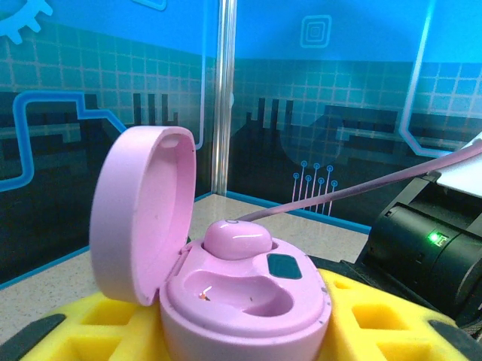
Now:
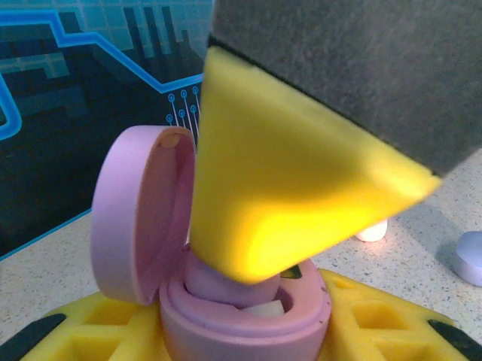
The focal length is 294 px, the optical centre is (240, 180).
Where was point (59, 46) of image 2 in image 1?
[78, 118]
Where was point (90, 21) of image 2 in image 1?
[106, 101]
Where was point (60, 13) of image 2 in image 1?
[85, 95]
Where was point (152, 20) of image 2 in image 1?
[153, 103]
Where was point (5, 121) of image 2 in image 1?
[21, 173]
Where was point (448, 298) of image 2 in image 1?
hidden
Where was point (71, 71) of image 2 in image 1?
[83, 137]
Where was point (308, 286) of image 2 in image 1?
moved
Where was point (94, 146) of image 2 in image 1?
[85, 199]
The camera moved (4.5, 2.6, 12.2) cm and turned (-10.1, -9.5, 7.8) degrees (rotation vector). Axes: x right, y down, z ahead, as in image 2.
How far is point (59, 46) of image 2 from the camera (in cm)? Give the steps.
Match in image 1: (78, 118)
Lens distortion: small
Corrected for the turn = (78, 118) rotated by (10.1, 9.5, -7.8) degrees = (121, 88)
Parallax in x = 121 - 59 = 62 px
Pixels from centre = 121 - 240 = -119 px
Depth = (focal length × move right - pixels from centre × move ahead) / parallax = (294 × 4.5 - (-119) × 12.2) / 62 = (1323 - (-1451.8)) / 62 = 2774.8 / 62 = 44.8 cm
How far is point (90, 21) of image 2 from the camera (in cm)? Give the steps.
Match in image 1: (106, 101)
Lens distortion: small
Corrected for the turn = (106, 101) rotated by (10.1, 9.5, -7.8) degrees = (143, 65)
Parallax in x = 143 - 90 = 53 px
Pixels from centre = 143 - 240 = -97 px
Depth = (focal length × move right - pixels from centre × move ahead) / parallax = (294 × 4.5 - (-97) × 12.2) / 53 = (1323 - (-1183.4)) / 53 = 2506.4 / 53 = 47.3 cm
